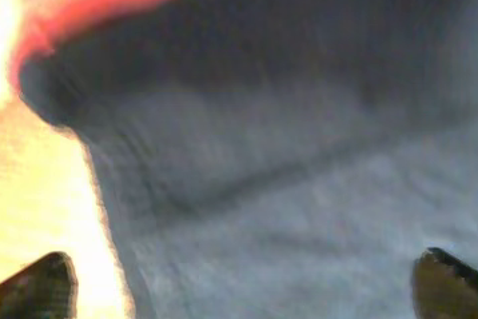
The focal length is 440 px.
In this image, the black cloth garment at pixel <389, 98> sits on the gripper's right.
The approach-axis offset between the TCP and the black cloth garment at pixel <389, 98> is 5.3 centimeters.
